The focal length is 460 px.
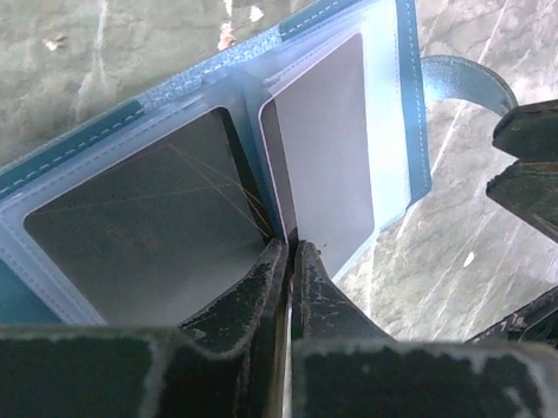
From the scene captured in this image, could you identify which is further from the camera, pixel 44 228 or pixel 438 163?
pixel 438 163

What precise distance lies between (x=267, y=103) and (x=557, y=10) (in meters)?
0.19

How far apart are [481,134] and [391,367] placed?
22.4 centimetres

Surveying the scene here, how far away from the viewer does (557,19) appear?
0.23 m

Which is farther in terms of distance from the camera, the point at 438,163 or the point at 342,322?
the point at 438,163

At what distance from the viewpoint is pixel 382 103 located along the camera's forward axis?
0.17m

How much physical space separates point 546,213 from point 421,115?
78 mm

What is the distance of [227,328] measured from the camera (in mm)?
78

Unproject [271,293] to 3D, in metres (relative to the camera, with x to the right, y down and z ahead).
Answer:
(-0.001, 0.018, 0.099)

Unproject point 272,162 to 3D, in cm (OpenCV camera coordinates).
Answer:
(-0.2, -1.4, 14.4)

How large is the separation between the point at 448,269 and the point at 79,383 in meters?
0.25

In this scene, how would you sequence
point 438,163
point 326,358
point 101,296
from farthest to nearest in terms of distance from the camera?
point 438,163 > point 101,296 > point 326,358

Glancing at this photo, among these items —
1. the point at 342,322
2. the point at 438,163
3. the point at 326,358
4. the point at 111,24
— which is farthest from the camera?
the point at 438,163

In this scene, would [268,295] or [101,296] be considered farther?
[101,296]

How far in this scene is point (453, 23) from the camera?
0.18 metres

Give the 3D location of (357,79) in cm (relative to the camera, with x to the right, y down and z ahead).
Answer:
(2.7, -4.5, 15.8)

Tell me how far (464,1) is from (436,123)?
5.1cm

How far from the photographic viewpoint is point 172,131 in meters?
0.13

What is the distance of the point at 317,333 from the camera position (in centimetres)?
7.7

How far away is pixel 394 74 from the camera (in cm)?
16.8

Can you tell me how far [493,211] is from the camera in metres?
0.27

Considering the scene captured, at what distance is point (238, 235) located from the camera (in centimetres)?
15.1

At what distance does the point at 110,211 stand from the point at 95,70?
0.119 feet
